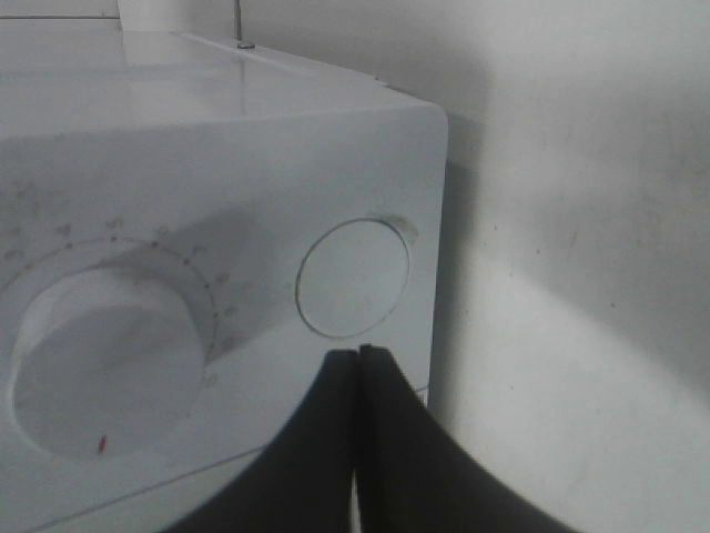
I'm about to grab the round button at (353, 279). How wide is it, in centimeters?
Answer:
Probably around 3.6cm.
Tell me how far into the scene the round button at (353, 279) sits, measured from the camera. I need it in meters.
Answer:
Roughly 0.152m.
